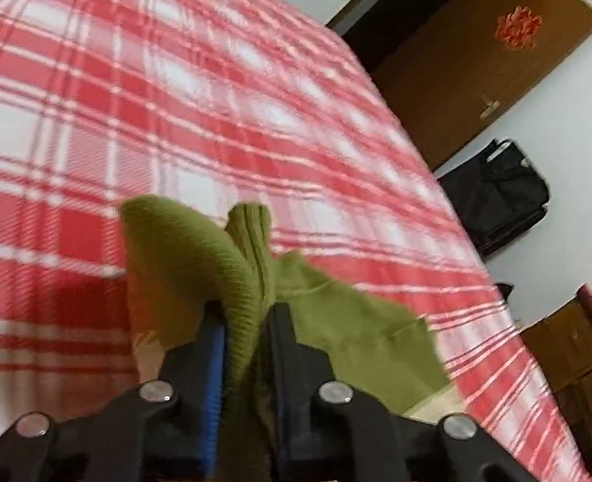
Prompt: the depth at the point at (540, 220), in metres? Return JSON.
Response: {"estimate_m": 1.992}

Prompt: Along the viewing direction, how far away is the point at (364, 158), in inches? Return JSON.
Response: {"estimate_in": 26.5}

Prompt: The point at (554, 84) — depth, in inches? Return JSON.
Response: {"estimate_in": 80.4}

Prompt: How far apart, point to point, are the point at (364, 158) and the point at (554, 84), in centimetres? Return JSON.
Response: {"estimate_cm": 221.7}

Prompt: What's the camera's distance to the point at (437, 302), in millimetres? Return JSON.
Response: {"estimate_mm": 557}

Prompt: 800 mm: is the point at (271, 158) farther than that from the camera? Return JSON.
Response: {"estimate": false}

